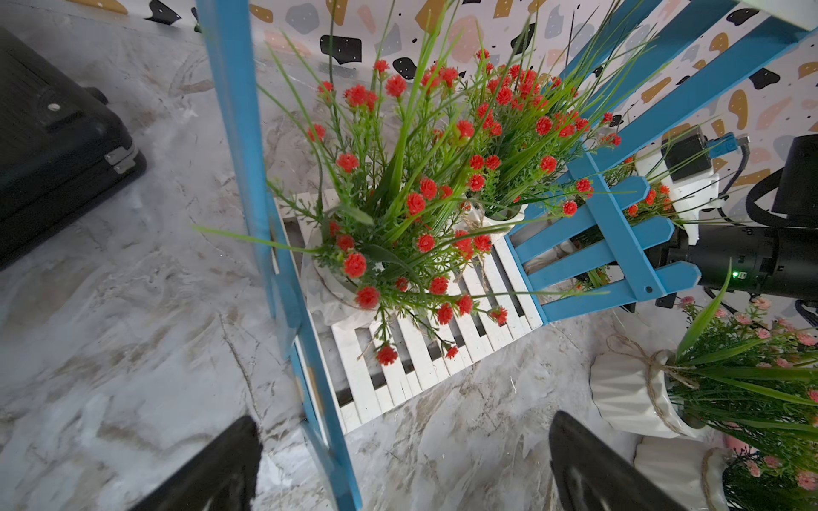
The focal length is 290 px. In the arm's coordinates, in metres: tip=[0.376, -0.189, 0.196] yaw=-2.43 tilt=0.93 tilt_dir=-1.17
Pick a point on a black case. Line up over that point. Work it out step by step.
Black case: at (69, 155)
Spot straight below the gripper: (326, 408)
Gap right in the picture ~ -0.193 m
Gap up in the picture ~ 0.150 m
Picture right, in the arm's axes = (cos(yaw), sin(yaw)) = (cos(-2.43), sin(-2.43)) = (-0.757, -0.653)
Picture up, in the arm's axes = (-sin(yaw), cos(yaw)) = (0.653, -0.757)
Move = gap right * picture right + gap up * picture up = -0.193 * (-0.757, -0.653) + 0.150 * (0.653, -0.757) = (0.244, 0.012) m
Goal = tip + move = (0.376, -0.189) + (0.244, 0.012) = (0.620, -0.177) m
Distance to move = sqrt(0.244**2 + 0.012**2) = 0.244 m
Lined up before the move (within 0.02 m)? 0.244 >= 0.02, so no
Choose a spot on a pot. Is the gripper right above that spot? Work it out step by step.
Pot: at (623, 401)
Spot straight below the gripper: (326, 408)
Gap right in the picture ~ 0.327 m
Gap up in the picture ~ 0.001 m
Picture right, in the arm's axes = (cos(yaw), sin(yaw)) = (cos(-2.43), sin(-2.43)) = (-0.757, -0.653)
Picture up, in the arm's axes = (-sin(yaw), cos(yaw)) = (0.653, -0.757)
Move = gap right * picture right + gap up * picture up = 0.327 * (-0.757, -0.653) + 0.001 * (0.653, -0.757) = (-0.247, -0.214) m
Goal = tip + move = (0.376, -0.189) + (-0.247, -0.214) = (0.129, -0.403) m
Distance to move = sqrt((-0.247)**2 + (-0.214)**2) = 0.327 m
Lined up (within 0.02 m)? 0.327 >= 0.02, so no
